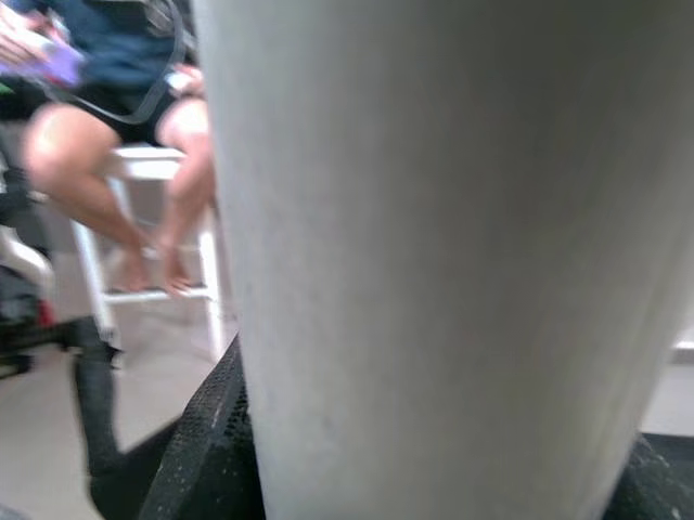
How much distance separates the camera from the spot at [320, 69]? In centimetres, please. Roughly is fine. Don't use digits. Four centimetres
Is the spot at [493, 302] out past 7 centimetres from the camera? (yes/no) No
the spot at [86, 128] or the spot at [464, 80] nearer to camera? The spot at [464, 80]
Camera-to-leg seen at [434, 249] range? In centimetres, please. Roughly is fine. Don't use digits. Five centimetres
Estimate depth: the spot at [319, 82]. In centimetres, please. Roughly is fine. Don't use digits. Four centimetres
